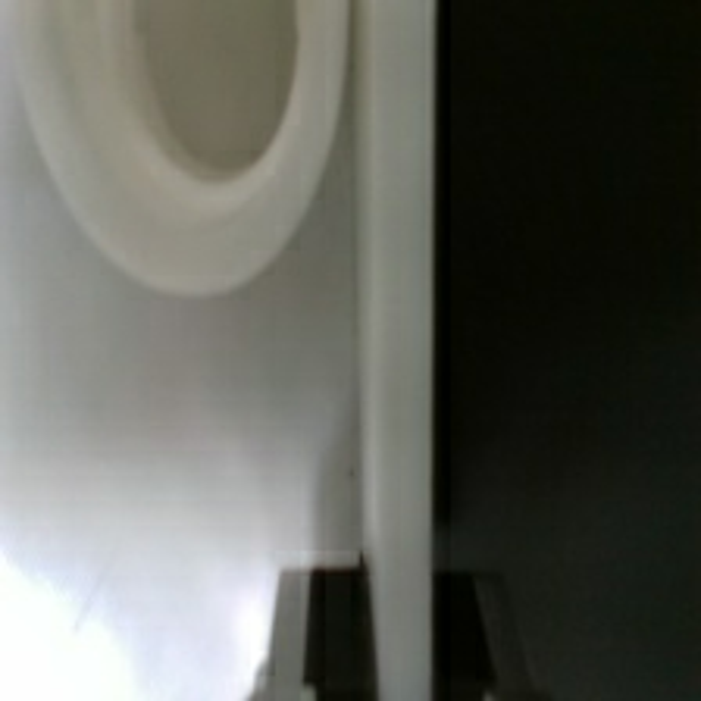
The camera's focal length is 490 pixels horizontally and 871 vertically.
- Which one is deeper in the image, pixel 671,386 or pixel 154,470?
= pixel 671,386
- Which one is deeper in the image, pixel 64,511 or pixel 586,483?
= pixel 586,483
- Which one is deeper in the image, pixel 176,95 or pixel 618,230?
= pixel 618,230
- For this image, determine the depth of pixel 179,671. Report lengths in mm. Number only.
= 77
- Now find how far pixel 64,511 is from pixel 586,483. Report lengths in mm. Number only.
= 91
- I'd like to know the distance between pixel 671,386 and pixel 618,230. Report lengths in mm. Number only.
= 22
